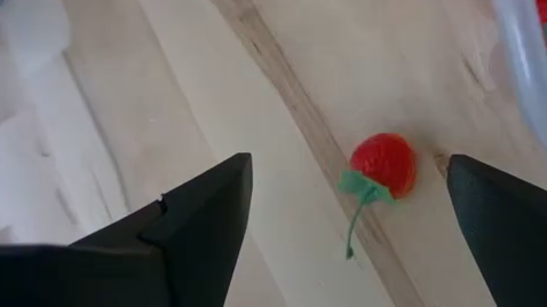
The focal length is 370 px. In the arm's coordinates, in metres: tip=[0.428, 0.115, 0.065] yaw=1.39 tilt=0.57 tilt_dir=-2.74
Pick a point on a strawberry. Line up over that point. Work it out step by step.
Strawberry: pixel (379, 180)
Going straight down, the gripper lands at: (375, 163)
Offset right in the image: about 0.002 m
Offset up in the image: about -0.006 m
Image right, in the arm's axes = (cos(yaw), sin(yaw)) = (cos(1.39), sin(1.39)) = (0.180, 0.984)
Image up, in the arm's axes = (-sin(yaw), cos(yaw)) = (-0.984, 0.180)
Move = offset right * image right + offset up * image up = 0.002 * (0.180, 0.984) + (-0.006) * (-0.984, 0.180) = (0.006, 0.001) m
Goal = tip + move = (0.428, 0.115) + (0.006, 0.001) = (0.434, 0.116) m
Distance to move = sqrt(0.006^2 + 0.001^2) = 0.006 m
Lined up to begin with (within 0.02 m)? 0.006 < 0.02, so yes
